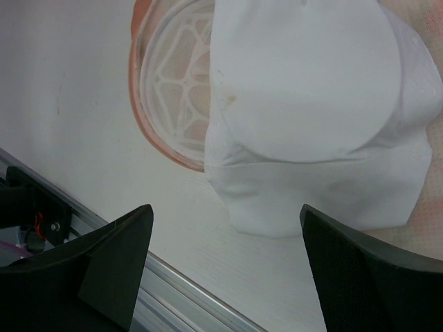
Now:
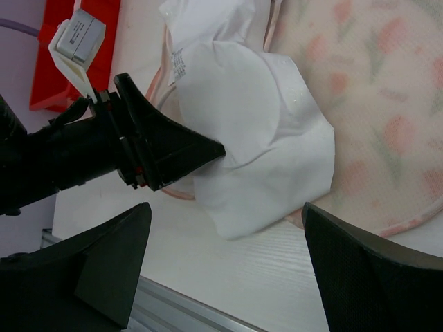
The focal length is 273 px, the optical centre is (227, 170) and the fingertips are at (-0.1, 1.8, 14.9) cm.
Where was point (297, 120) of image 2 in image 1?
[399, 131]
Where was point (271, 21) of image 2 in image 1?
out of view
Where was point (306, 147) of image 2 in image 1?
[394, 166]
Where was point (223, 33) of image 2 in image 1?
out of view
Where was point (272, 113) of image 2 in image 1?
[376, 115]
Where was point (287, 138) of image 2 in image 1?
[374, 149]
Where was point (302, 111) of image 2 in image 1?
[415, 122]
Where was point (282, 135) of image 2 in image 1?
[372, 144]
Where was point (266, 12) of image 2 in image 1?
out of view
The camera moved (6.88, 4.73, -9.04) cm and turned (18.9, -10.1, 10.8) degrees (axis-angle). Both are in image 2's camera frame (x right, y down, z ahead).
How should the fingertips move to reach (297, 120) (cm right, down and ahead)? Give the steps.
Same point in image 1: (399, 131)
Lens distortion: small
Without the rotation = (399, 131) rotated by (-18.9, 10.1, -10.8) degrees = (469, 182)
Shift in x = 469 - 297 = 172 px
Pixels from centre = 469 - 227 = 242 px
Depth = (focal length * move right - pixels from centre * move ahead) / shift = (273 * 6.88 - 242 * (-9.04)) / 172 = (1878.24 - (-2187.68)) / 172 = 4065.92 / 172 = 23.6 cm
Right of the camera = (x - centre x) * depth / focal length = (297 - 227) * 23.6 / 273 = 6.1 cm
Down from the camera = (y - centre y) * depth / focal length = (120 - 170) * 23.6 / 273 = -4.3 cm
Offset = (right, down, depth) - fingertips = (6.1, -4.3, 23.6) - (-0.1, 1.8, 14.9) = (6.2, -6.1, 8.7) cm
Would the fingertips close on that exact spot? no
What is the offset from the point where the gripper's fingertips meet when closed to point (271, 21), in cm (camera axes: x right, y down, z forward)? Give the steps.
Same point in image 1: out of view, so can't triangulate
Depth: about 29.1 cm
Right of the camera: about 4.8 cm
Down from the camera: about -16.1 cm
Offset = (right, down, depth) - fingertips = (4.8, -16.1, 29.1) - (-0.1, 1.8, 14.9) = (4.9, -17.9, 14.2) cm
Would the fingertips close on that exact spot? no
